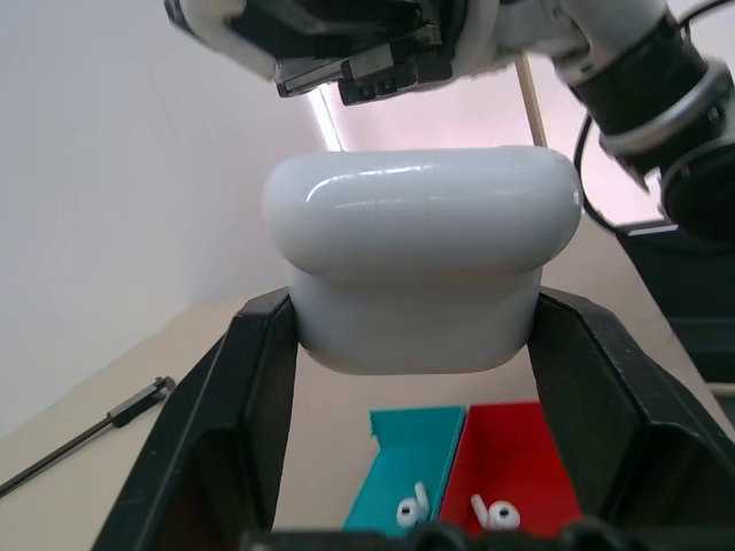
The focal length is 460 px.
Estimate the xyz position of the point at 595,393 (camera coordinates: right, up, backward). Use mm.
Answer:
(35, -17, -69)

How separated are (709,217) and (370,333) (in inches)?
10.18

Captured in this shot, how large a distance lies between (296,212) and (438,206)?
0.022 meters

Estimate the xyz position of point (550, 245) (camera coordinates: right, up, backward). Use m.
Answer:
(0.030, 0.006, -0.073)

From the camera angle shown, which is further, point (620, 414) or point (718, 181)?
point (718, 181)

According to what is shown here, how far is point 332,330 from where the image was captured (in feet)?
0.294

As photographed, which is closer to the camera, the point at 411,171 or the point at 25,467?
the point at 411,171

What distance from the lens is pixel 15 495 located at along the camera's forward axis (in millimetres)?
431

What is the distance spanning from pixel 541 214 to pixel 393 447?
0.867 feet

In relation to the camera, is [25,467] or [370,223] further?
[25,467]

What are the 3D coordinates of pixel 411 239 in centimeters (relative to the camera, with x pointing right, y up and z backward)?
(0.7, 0.7, -7.2)

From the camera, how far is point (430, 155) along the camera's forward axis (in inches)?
2.94

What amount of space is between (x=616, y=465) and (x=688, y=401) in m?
0.014

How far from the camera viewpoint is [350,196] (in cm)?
7.1

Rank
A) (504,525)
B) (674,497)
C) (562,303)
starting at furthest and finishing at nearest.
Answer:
(504,525) → (562,303) → (674,497)

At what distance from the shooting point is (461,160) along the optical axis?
7.3 centimetres

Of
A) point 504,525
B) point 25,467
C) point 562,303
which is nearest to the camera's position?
point 562,303

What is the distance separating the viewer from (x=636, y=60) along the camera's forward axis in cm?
22.7

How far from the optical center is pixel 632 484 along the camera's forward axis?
0.064 metres

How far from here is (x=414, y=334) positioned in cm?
9.0

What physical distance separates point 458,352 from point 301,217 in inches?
1.69

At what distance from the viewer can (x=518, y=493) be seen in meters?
0.243
